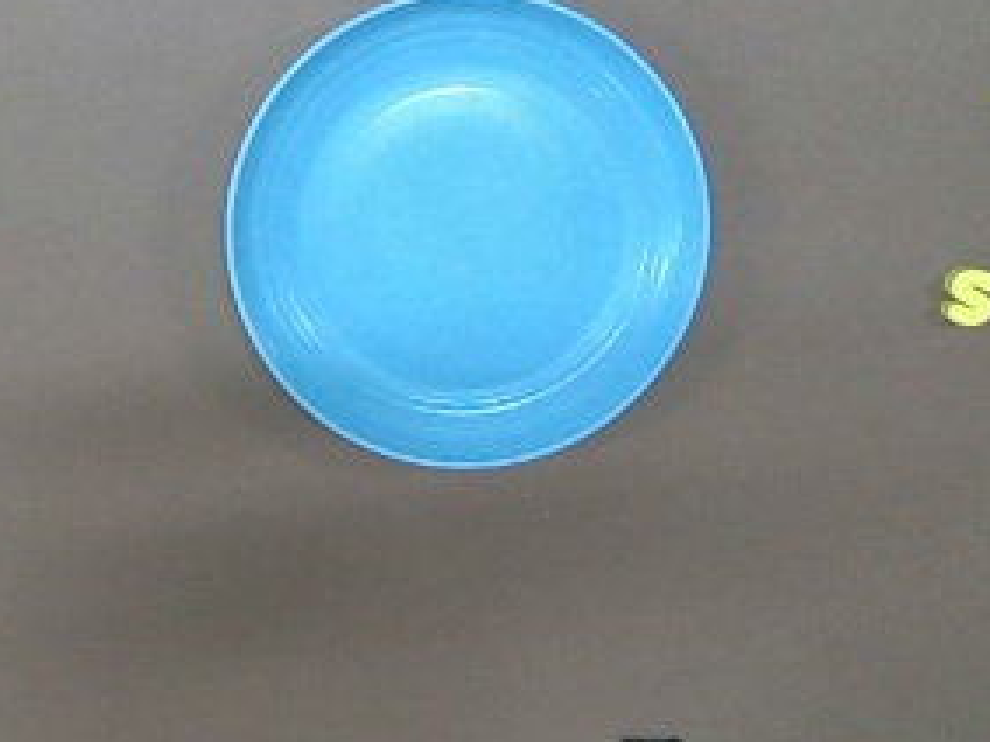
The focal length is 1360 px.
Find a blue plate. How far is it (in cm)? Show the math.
Pixel: (474, 187)
Endpoints: (229, 229), (708, 229)
Size in pixels = 708 − 229 = 479 px
Physical size ≈ 19.5 cm
Depth = focal length × physical size / size in pixels = 1360 × 19.5 / 479 = 55.4 cm
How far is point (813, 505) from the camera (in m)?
0.59
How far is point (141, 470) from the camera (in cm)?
59.3
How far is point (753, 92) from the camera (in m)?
0.57
